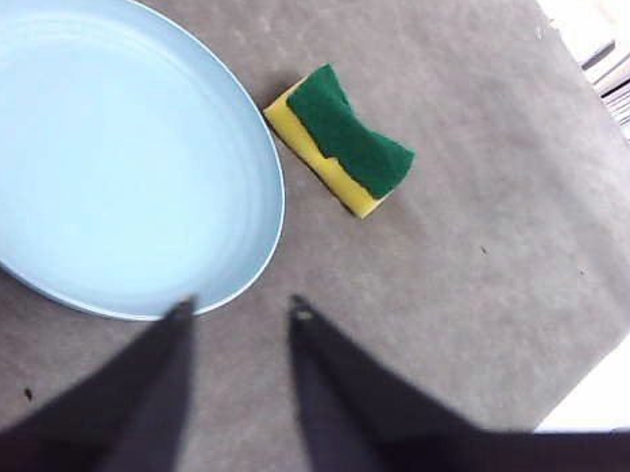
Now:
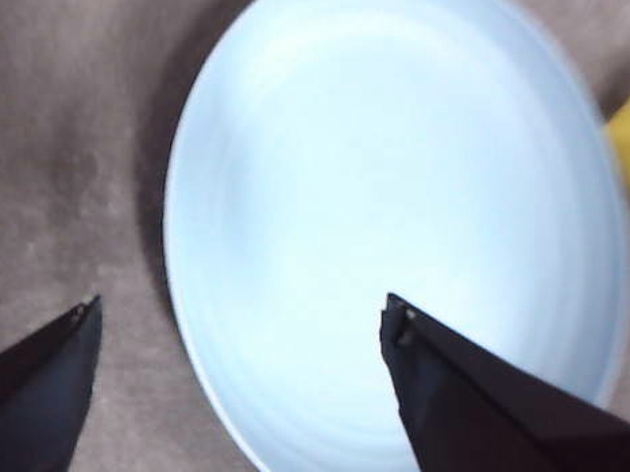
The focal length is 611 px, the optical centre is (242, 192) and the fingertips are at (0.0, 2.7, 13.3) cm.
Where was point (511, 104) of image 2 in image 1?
[192, 87]
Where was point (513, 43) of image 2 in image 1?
[183, 48]
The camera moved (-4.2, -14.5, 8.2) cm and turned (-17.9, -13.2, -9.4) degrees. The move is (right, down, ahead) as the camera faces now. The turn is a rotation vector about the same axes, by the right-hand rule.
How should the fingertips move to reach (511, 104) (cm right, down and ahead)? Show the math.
In image 1: (192, 87)
Lens distortion: small
With the camera's turn undone = (192, 87) rotated by (17.9, 13.2, 9.4) degrees = (374, -126)
Shift in y = -126 - 104 = -230 px
Pixels from centre = -126 - 192 = -318 px
Depth = (focal length · move down - pixels from centre · move ahead) / shift = (611 · (-14.5) - (-318) · 8.2) / (-230) = (-8859.5 - (-2607.6)) / (-230) = -6251.9 / (-230) = 27.2 cm
Right of the camera = (x - centre x) · depth / focal length = (511 - 242) · 27.2 / 611 = 12.0 cm
Down from the camera = (y - centre y) · depth / focal length = (104 - 192) · 27.2 / 611 = -3.9 cm
From the fingertips = (right, down, depth) - fingertips = (12.0, -3.9, 27.2) - (0.0, 2.7, 13.3) = (12.0, -6.6, 13.9) cm
Between the fingers? no
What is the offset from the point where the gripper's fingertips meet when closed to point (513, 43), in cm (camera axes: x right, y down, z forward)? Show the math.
In image 1: (183, 48)
Lens distortion: small
With the camera's turn undone = (183, 48) rotated by (17.9, 13.2, 9.4) degrees = (372, -177)
Shift in y = -177 - 43 = -220 px
Pixels from centre = -177 - 192 = -369 px
Depth = (focal length · move down - pixels from centre · move ahead) / shift = (611 · (-14.5) - (-369) · 8.2) / (-220) = (-8859.5 - (-3025.8)) / (-220) = -5833.7 / (-220) = 26.5 cm
Right of the camera = (x - centre x) · depth / focal length = (513 - 242) · 26.5 / 611 = 11.8 cm
Down from the camera = (y - centre y) · depth / focal length = (43 - 192) · 26.5 / 611 = -6.5 cm
From the fingertips = (right, down, depth) - fingertips = (11.8, -6.5, 26.5) - (0.0, 2.7, 13.3) = (11.8, -9.2, 13.2) cm
Between the fingers? no
